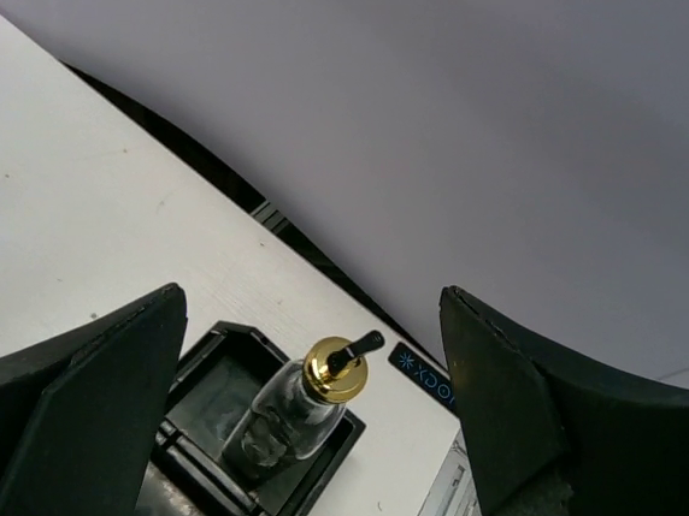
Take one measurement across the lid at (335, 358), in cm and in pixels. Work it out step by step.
True span: about 3.2 cm
Edge pixels: (312, 348), (367, 373)
Span in pixels = sqrt((367 - 312)^2 + (373 - 348)^2) = 60 px
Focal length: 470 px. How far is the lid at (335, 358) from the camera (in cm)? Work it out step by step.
Distance from the camera = focal length * true span / span in pixels = 470 * 3.2 / 60 = 25.1 cm
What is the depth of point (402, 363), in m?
0.573
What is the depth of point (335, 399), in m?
0.247
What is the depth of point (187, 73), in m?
0.584
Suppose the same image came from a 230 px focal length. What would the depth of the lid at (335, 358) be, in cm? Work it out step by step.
Distance from the camera = focal length * true span / span in pixels = 230 * 3.2 / 60 = 12.3 cm
